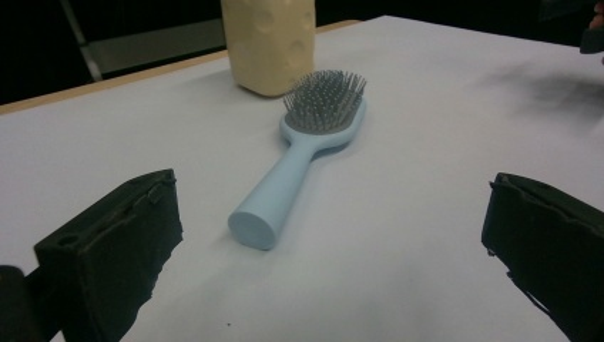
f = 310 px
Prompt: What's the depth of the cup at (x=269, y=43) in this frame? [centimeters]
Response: It's about 31.8 cm away.

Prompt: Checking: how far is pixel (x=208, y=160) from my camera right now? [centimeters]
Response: Looks like 26.8 cm.

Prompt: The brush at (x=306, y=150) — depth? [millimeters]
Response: Close to 245 mm.

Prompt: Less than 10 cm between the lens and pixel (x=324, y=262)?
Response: No.

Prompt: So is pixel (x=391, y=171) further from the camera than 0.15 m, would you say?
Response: Yes.

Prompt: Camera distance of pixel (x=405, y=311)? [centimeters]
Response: I'd say 16.1 cm.

